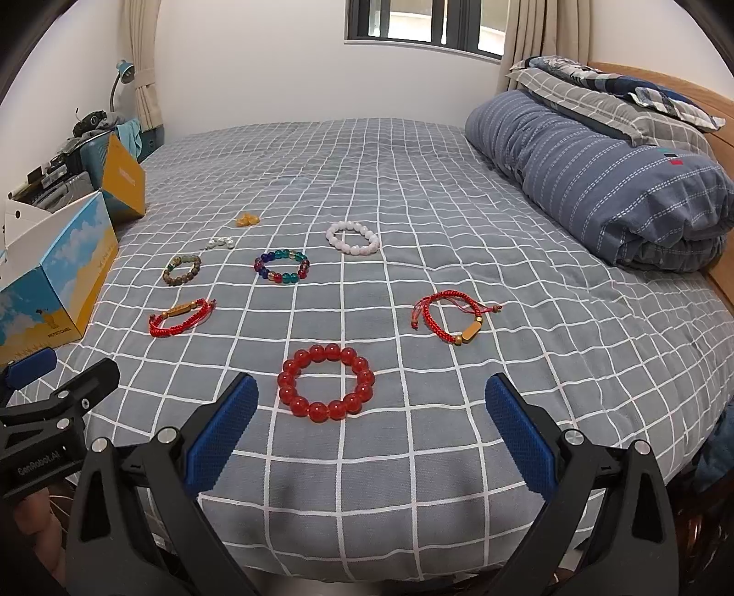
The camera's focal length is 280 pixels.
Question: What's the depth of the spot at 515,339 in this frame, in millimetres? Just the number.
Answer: 253

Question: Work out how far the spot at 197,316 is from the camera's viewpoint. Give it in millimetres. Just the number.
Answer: 245

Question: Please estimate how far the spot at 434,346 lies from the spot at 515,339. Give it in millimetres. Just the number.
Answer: 85

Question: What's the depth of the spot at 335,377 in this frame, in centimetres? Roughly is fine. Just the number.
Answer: 22

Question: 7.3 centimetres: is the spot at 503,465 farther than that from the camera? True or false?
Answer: true

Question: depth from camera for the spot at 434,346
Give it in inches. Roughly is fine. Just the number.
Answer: 10

